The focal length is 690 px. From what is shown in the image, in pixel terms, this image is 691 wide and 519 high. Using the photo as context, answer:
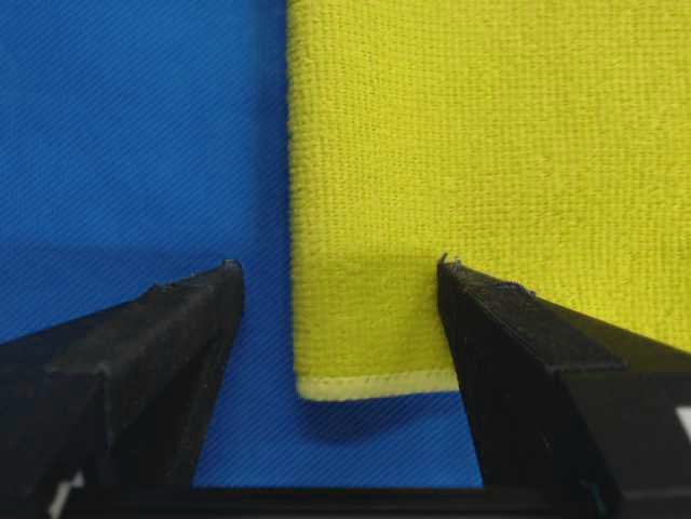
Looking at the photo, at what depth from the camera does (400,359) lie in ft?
0.482

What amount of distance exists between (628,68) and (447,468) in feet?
0.316

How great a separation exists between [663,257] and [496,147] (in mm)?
43

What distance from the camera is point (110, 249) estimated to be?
15.0 centimetres

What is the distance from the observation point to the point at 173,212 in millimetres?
151

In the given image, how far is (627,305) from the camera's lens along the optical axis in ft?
0.540

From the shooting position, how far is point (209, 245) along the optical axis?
0.494 feet

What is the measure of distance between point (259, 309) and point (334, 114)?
45 millimetres

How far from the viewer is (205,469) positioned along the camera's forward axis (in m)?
0.150

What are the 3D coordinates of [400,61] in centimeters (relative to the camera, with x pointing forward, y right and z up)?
(14.6, 1.4, 4.1)

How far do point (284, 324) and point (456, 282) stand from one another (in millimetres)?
38

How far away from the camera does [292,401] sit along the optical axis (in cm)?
15.0

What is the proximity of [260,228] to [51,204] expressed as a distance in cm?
4.6

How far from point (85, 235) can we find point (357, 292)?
0.061 metres

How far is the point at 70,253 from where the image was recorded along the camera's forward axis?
0.490ft

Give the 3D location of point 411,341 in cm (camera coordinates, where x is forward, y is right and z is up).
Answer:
(15.4, 1.8, -1.9)

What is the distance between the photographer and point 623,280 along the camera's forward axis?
16.1cm

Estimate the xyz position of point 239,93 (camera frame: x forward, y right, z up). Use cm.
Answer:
(15.3, -2.1, 3.6)
